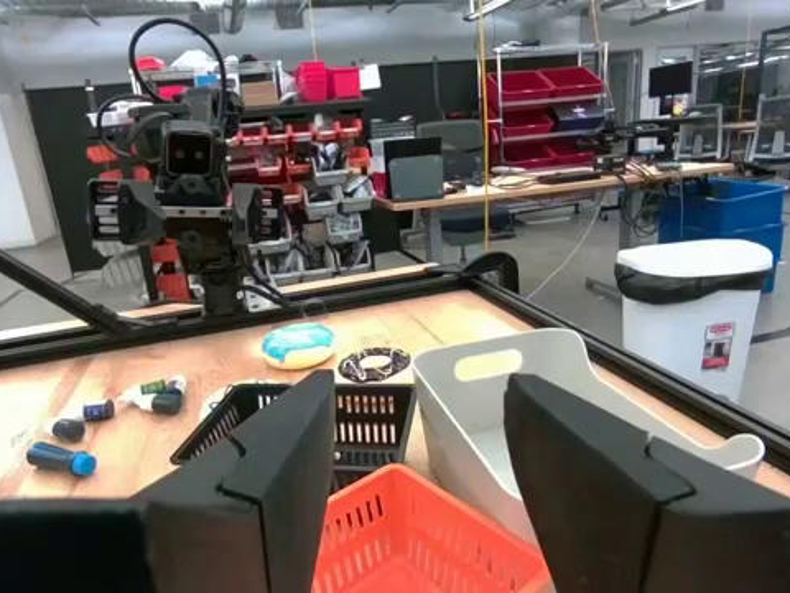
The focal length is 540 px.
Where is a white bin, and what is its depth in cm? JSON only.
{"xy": [690, 282], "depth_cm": 155.1}
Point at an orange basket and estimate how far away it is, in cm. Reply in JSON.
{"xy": [408, 542], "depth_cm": 29.6}
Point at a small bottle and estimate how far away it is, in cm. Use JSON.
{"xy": [46, 455], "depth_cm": 43.1}
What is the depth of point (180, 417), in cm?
49.9
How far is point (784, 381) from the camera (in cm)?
193.7
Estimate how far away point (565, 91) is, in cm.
463.0
